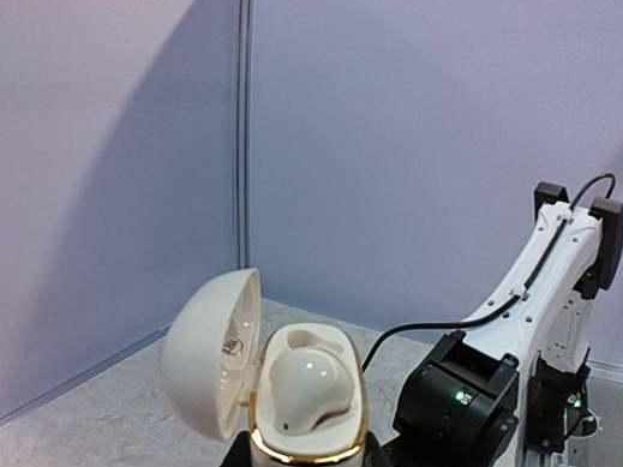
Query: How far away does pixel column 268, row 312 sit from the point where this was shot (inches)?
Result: 36.9in
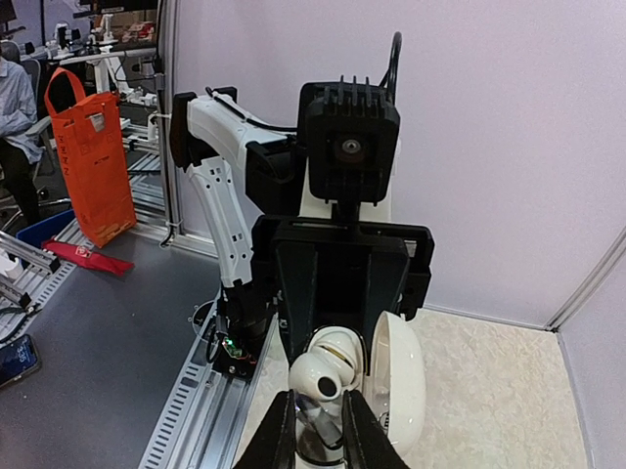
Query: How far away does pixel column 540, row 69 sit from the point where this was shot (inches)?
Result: 16.4in
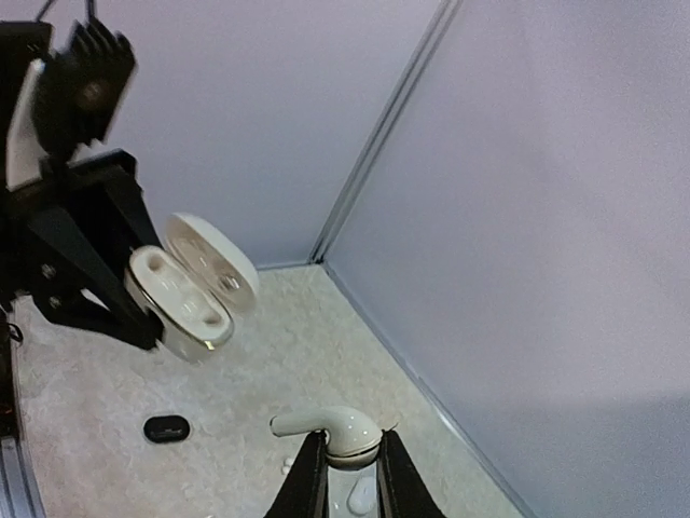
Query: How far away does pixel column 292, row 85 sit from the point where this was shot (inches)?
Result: 23.8in
